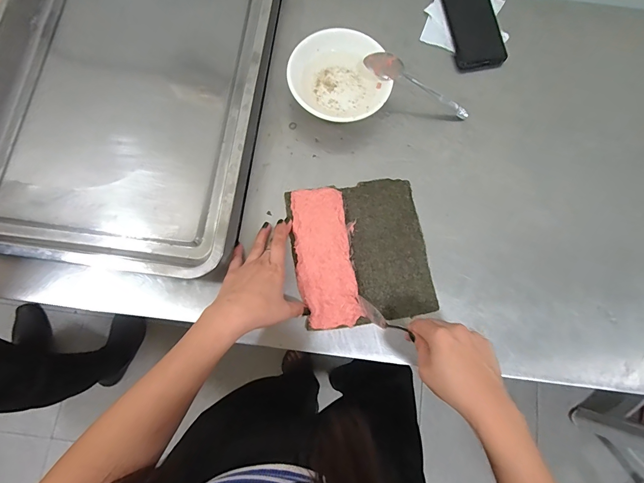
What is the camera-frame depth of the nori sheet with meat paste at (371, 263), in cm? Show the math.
Edges: (367, 181), (389, 320)
Physical span across the view ≈ 19.2 cm
Apparent span = √((389 − 367)² + (320 − 181)²) = 141 px
Focal length ≈ 350 px
Distance from the camera = focal length × physical span ÷ apparent span = 350 × 19.2 ÷ 141 = 47.7 cm
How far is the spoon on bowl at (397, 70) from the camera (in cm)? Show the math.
Edges: (372, 53), (461, 119)
Physical span across the view ≈ 16.1 cm
Apparent span = √((461 − 372)² + (119 − 53)²) = 111 px
Distance from the camera = focal length × physical span ÷ apparent span = 350 × 16.1 ÷ 111 = 50.8 cm
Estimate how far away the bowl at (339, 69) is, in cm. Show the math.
Edges: (287, 82), (393, 83)
Physical span across the view ≈ 15.3 cm
Apparent span = √((393 − 287)² + (83 − 82)²) = 106 px
Distance from the camera = focal length × physical span ÷ apparent span = 350 × 15.3 ÷ 106 = 50.5 cm
